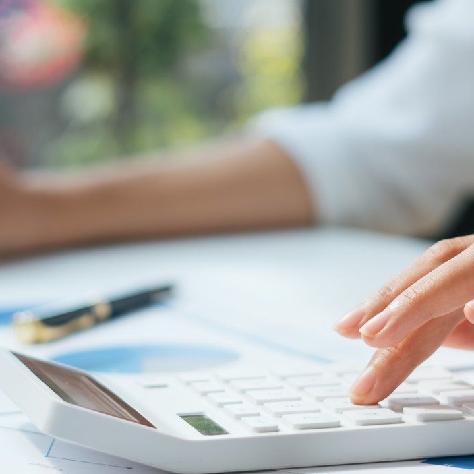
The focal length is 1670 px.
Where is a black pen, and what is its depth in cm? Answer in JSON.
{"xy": [81, 314], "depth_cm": 75.7}
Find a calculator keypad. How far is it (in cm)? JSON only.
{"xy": [332, 399], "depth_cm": 57.8}
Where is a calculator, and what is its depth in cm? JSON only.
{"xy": [261, 413], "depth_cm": 56.4}
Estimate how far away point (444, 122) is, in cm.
105.7
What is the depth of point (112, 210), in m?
1.022
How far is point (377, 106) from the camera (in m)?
1.090
